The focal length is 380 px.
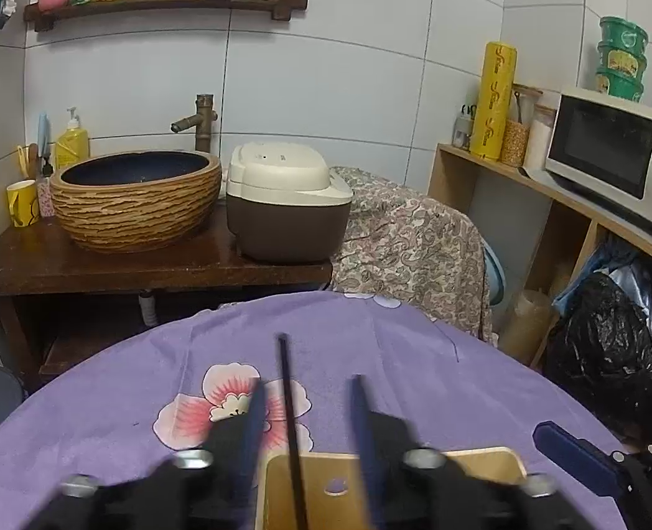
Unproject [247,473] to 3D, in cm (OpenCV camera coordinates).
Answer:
(-1.8, 4.8, 7.8)

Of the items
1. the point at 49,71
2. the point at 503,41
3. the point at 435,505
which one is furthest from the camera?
the point at 503,41

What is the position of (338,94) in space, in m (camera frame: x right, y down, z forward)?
(0.041, -0.499, 1.037)

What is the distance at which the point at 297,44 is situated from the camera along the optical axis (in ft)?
3.07

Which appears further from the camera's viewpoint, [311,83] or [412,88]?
[412,88]

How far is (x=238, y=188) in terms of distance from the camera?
2.058 ft

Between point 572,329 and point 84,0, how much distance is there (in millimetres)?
1341

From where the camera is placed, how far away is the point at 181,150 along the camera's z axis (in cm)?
97.8

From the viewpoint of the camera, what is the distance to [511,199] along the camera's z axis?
1130mm

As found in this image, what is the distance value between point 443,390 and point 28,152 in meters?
1.10

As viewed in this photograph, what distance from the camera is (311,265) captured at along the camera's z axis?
722mm

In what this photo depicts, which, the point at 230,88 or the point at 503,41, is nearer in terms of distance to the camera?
the point at 230,88

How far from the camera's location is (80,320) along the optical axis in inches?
33.78

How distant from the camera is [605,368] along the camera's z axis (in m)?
0.56

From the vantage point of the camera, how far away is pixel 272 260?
69.1 centimetres

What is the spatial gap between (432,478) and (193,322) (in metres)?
0.43

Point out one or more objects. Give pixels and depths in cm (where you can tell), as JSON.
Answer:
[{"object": "purple flowered cloth", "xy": [109, 433], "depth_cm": 30.5}, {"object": "rice cooker", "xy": [286, 211], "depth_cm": 62.6}, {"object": "woven-pattern basin", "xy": [137, 204], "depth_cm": 60.1}, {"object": "thin black chopstick", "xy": [292, 444]}]

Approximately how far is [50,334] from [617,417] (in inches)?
51.03
